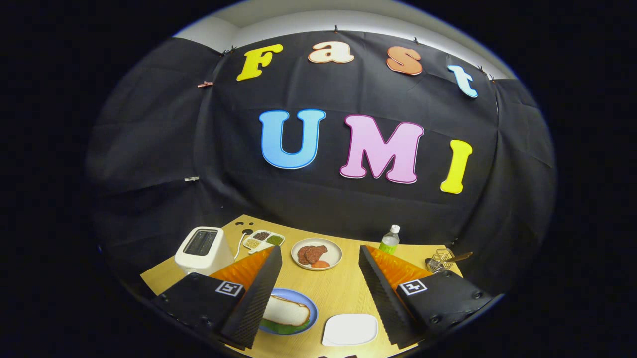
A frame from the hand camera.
Would you say pixel (352, 192) sits under 30 cm away from the camera? (yes/no)
No.
Kindly provide the distance between pixel (453, 194) and pixel (217, 228).
About 101.3 cm.
Along the viewing direction, how far away is pixel (217, 228)?
About 43.6 cm.
Depth-wise, which is further back, pixel (453, 194) or pixel (396, 226)?
Pixel (453, 194).
Work out how far pixel (351, 104) is from the camera's viewpoint.
About 62.9 cm.
In this picture, how far from the camera is pixel (424, 123)?
About 57.7 cm.
Need depth of pixel (414, 147) from the camera.
About 61.3 cm.
